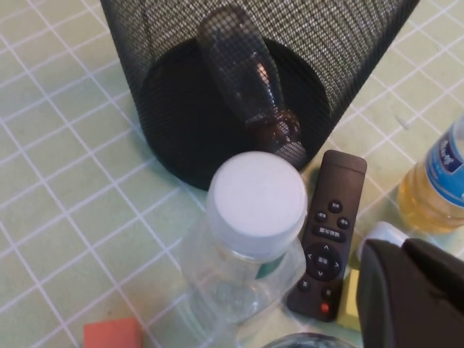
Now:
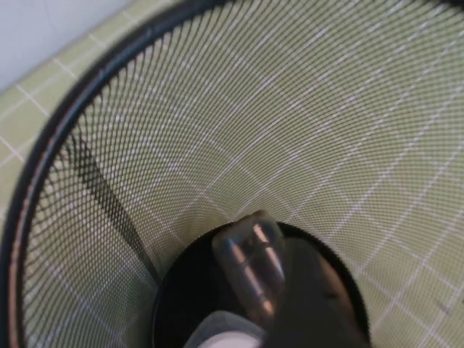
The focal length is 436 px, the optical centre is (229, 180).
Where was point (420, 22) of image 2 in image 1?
out of view
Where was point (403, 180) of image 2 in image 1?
hidden
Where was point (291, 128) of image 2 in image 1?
out of view
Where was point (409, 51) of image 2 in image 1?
out of view
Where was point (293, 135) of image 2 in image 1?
out of view
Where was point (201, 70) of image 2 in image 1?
out of view
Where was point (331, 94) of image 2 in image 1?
out of view
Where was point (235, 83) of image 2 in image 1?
out of view
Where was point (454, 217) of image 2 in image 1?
[426, 60]
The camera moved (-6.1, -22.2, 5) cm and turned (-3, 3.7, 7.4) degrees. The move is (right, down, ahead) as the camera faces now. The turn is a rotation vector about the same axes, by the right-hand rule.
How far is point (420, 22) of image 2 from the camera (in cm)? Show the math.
Match in image 1: out of view, so can't triangulate
Depth by eye ≈ 54.2 cm
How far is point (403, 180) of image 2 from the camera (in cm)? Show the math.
Match in image 1: hidden, so can't triangulate
Depth by eye ≈ 45.9 cm
